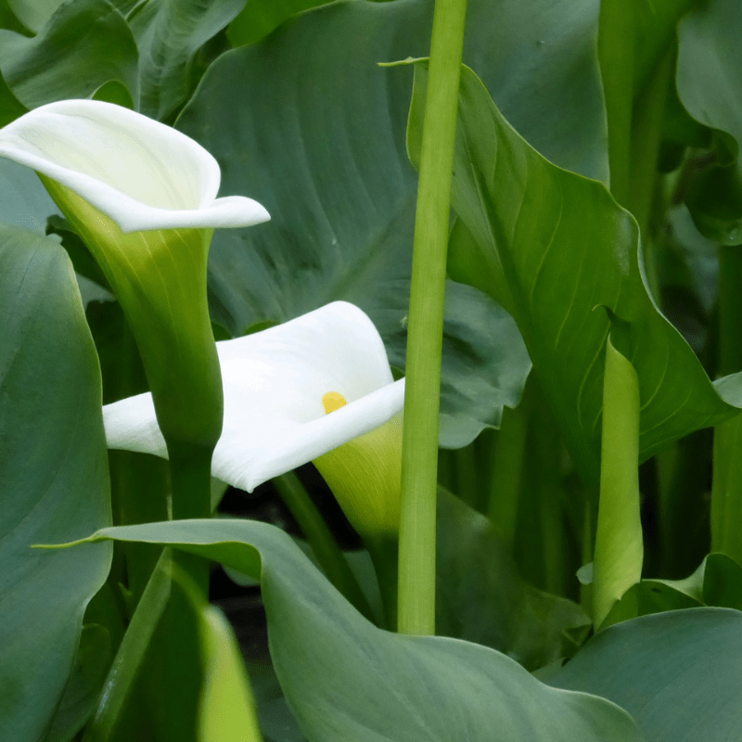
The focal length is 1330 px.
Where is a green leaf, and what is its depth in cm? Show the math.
Location: (565, 281)
Endpoints: (420, 67), (671, 440)
Size in pixels = √((671 - 420)² + (440 - 67)²) = 450 px
Actual size ≈ 17.0 cm
Distance from the camera = focal length · actual size / size in pixels = 1330 · 17.0 / 450 = 50.2 cm
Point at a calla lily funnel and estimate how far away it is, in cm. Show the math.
Location: (284, 396)
Endpoints: (111, 446), (387, 363)
Size in pixels = √((387 - 111)² + (446 - 363)²) = 288 px
Actual size ≈ 11.2 cm
Distance from the camera = focal length · actual size / size in pixels = 1330 · 11.2 / 288 = 51.7 cm
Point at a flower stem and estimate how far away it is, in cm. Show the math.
Location: (321, 540)
Endpoints: (282, 475), (369, 620)
Size in pixels = √((369 - 282)² + (620 - 475)²) = 169 px
Actual size ≈ 8.9 cm
Distance from the camera = focal length · actual size / size in pixels = 1330 · 8.9 / 169 = 70.0 cm
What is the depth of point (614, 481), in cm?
48.5
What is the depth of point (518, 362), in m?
0.61
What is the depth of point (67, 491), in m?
0.45
